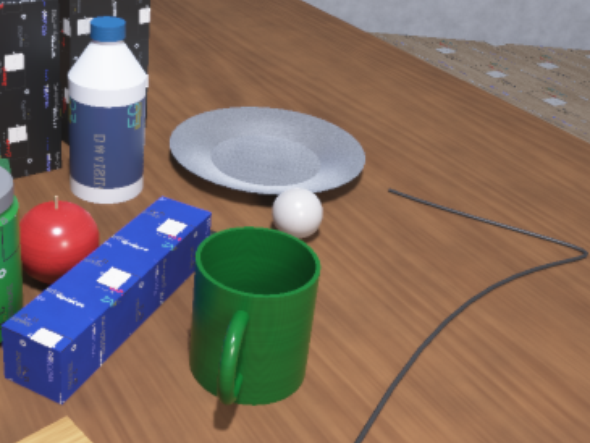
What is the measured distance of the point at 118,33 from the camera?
67.2 centimetres

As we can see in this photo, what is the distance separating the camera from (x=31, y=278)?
623 millimetres

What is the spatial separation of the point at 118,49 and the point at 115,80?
27 mm

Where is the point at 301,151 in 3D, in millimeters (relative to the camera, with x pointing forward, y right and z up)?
(854, 6, 73)

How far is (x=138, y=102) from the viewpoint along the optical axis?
0.699 metres

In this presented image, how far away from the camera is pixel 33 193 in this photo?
730 millimetres

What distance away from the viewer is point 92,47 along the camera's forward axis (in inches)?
26.64

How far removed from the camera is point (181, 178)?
78.5 cm

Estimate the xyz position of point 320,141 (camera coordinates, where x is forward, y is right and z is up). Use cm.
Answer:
(86.5, 2.6, 8.4)

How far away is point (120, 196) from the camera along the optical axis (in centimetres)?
73.1

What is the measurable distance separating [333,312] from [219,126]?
30.6 centimetres

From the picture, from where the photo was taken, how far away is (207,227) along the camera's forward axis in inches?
25.78

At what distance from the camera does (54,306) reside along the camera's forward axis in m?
0.529

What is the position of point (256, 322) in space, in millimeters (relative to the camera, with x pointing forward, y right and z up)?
(507, -24, -60)
